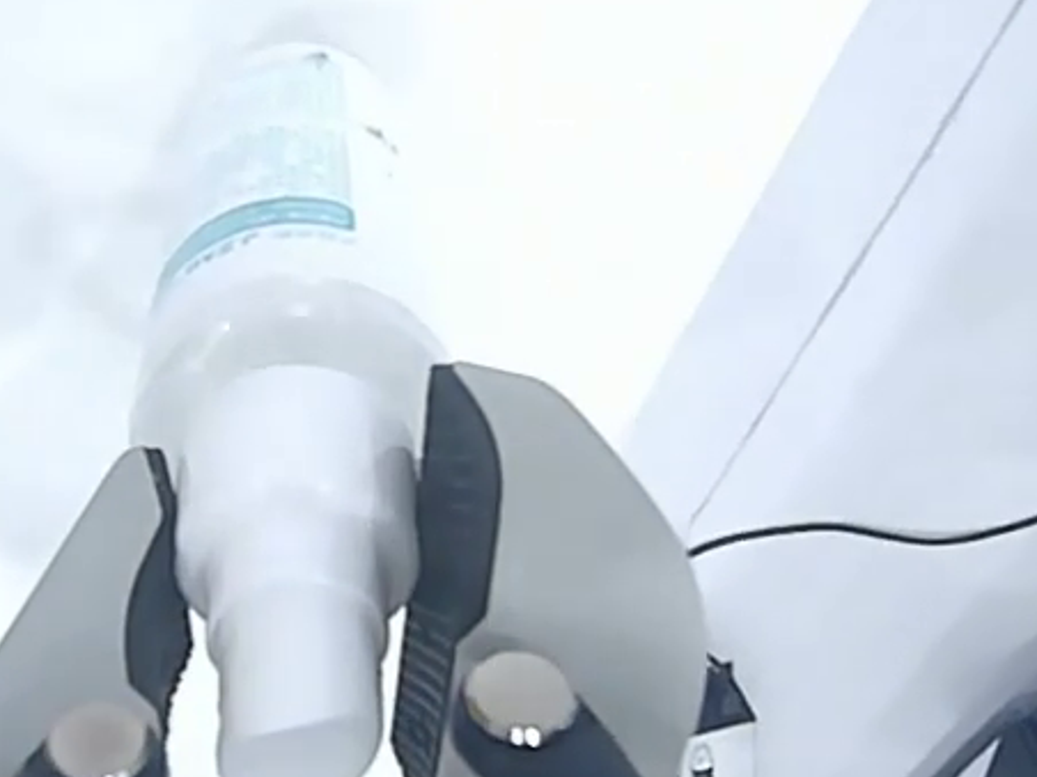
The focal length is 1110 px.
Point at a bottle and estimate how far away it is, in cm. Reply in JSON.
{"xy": [290, 354], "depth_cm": 11.8}
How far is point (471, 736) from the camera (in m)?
0.09
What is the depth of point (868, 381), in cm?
113.0
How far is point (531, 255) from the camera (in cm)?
24.5
